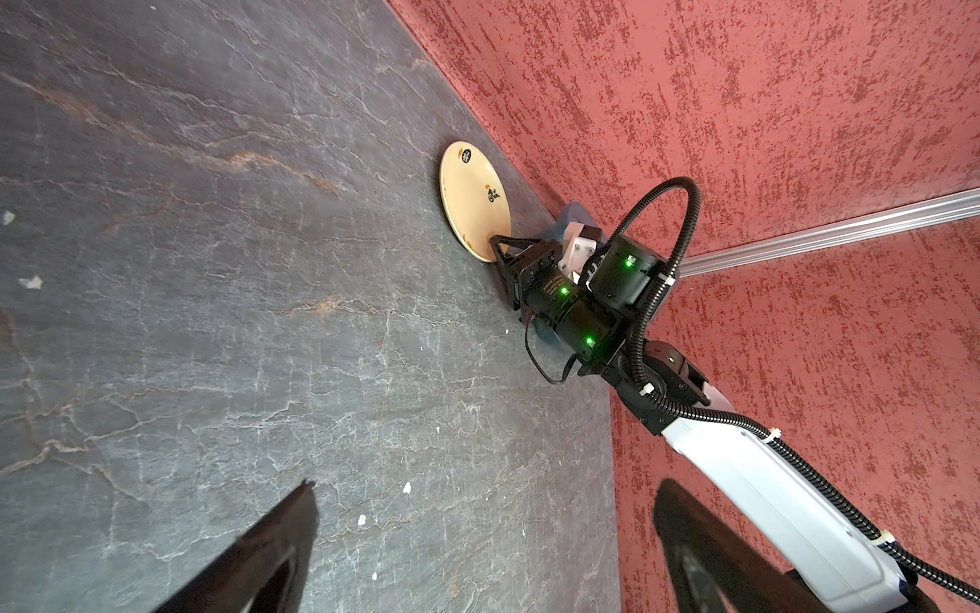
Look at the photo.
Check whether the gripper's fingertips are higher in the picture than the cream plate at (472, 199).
No.

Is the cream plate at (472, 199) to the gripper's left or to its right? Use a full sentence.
Aligning the TCP with the cream plate at (472, 199) requires a shift to the left.

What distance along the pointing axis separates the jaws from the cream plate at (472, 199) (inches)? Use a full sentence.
Depth-wise, along the approach, the cream plate at (472, 199) lies in front of the fingers by 16.8 inches.

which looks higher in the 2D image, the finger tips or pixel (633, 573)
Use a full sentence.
In the 2D image, the finger tips appear higher than pixel (633, 573).

